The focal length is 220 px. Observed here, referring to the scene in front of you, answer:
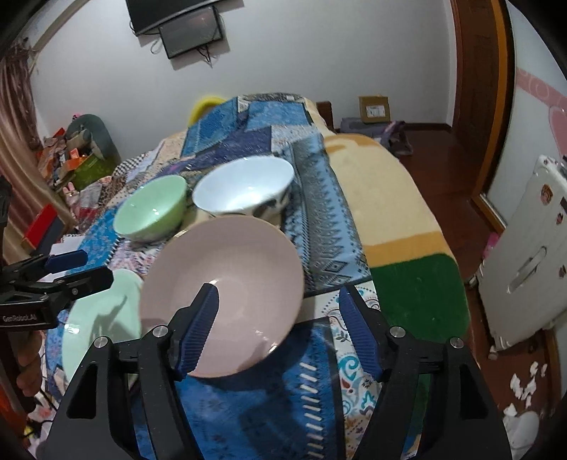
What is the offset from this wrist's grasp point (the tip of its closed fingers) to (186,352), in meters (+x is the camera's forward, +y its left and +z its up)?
(-0.064, 0.033, -0.005)

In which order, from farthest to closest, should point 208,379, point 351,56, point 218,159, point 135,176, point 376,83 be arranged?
point 376,83, point 351,56, point 135,176, point 218,159, point 208,379

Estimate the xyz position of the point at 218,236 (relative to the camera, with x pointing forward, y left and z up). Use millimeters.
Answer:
(230, 63, -1)

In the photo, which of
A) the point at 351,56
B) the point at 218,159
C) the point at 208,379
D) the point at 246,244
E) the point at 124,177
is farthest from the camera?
the point at 351,56

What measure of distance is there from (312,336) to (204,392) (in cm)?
10.9

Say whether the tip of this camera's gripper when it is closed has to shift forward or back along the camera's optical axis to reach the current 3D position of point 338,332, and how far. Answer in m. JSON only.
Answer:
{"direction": "forward", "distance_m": 0.037}

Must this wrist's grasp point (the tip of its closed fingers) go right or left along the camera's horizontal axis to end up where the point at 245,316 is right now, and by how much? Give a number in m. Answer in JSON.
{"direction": "left", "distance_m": 0.032}

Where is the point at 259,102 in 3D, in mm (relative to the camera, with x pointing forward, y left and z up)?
(673, 63, 469)

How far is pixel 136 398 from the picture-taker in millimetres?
138

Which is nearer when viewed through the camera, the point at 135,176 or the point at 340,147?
the point at 340,147

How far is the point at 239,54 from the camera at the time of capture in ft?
3.566

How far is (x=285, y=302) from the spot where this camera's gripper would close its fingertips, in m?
0.048

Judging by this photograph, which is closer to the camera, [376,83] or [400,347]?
[400,347]

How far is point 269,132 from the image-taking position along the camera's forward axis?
538 mm

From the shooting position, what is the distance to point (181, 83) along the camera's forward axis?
1178 millimetres

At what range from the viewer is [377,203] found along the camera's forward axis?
0.243 meters

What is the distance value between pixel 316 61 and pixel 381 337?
5.508 ft

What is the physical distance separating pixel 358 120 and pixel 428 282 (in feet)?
4.866

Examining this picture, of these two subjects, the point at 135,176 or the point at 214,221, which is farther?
the point at 135,176

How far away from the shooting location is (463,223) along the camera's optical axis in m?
0.887

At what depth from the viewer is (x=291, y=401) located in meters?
0.139

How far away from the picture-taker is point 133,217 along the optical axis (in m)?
0.339

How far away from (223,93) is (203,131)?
0.825 m

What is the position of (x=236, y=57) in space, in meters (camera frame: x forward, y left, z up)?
(1.099, 0.277, 1.204)

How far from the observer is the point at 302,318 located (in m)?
0.185

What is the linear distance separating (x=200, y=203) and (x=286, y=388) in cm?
24.1

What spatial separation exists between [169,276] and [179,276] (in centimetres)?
1.2
